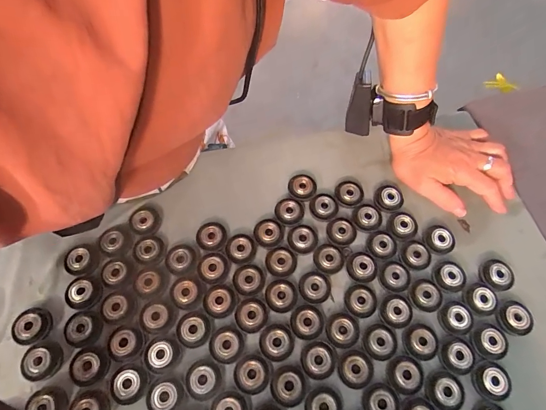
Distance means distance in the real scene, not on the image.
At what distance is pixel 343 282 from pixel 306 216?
0.082m

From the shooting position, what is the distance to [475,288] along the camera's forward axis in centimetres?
32.8

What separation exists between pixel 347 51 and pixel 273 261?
121.4cm

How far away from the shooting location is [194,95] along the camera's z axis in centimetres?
23.2

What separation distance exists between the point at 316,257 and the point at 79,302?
23.5 centimetres

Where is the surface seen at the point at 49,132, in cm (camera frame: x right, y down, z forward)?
(-11.7, -3.8, 17.7)

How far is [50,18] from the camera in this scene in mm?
145

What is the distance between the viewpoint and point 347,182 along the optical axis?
38.2cm

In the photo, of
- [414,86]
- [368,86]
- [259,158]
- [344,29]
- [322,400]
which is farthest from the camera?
[344,29]

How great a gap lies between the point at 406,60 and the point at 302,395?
31.5 cm

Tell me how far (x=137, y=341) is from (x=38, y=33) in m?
0.258

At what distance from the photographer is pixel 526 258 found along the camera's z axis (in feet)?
1.156

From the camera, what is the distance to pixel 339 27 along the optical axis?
1.339m

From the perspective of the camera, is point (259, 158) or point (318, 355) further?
point (259, 158)

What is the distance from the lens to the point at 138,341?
1.011ft

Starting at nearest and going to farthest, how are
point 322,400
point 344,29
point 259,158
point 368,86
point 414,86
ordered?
point 322,400 < point 414,86 < point 368,86 < point 259,158 < point 344,29

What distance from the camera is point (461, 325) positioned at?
31.4cm

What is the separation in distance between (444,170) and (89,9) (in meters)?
0.339

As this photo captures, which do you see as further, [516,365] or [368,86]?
[368,86]

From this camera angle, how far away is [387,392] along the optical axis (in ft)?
0.948

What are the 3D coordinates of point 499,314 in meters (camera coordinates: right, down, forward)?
(0.221, 0.107, 0.319)

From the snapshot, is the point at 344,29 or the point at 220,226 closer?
the point at 220,226

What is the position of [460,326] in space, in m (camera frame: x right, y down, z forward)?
(0.181, 0.116, 0.313)
